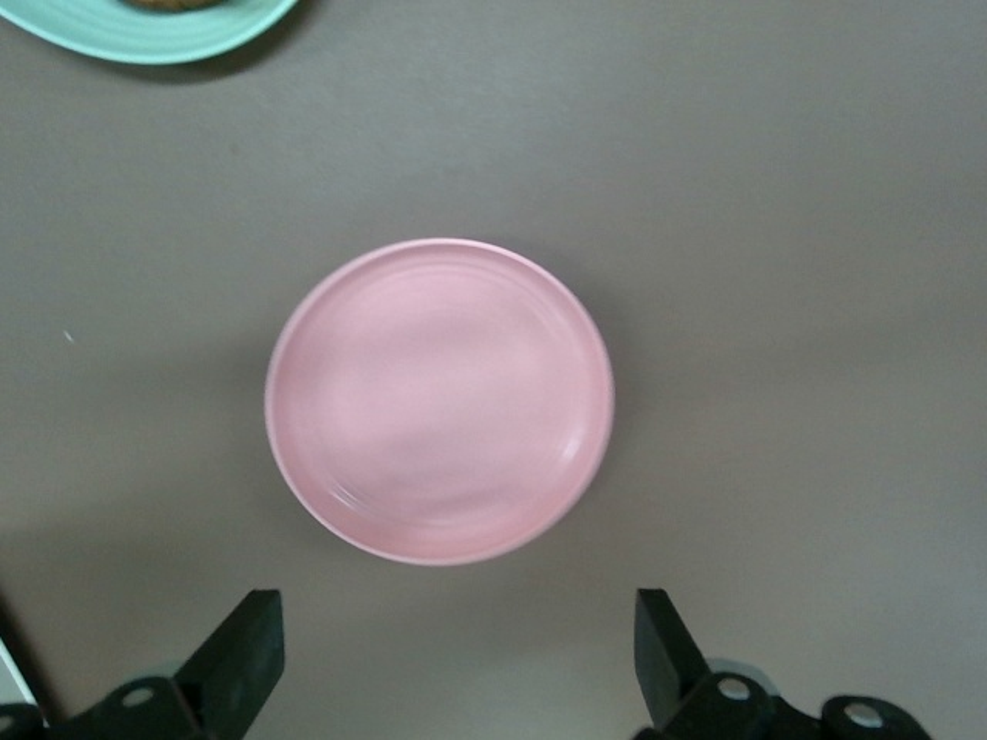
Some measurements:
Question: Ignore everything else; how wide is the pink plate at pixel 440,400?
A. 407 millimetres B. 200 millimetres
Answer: B

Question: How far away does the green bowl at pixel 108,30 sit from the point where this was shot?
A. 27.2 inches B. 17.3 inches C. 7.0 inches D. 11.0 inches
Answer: D

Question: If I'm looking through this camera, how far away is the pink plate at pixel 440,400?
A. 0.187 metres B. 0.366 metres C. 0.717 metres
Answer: B

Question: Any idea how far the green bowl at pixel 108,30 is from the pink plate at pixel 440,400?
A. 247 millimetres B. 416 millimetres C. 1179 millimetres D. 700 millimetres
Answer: A

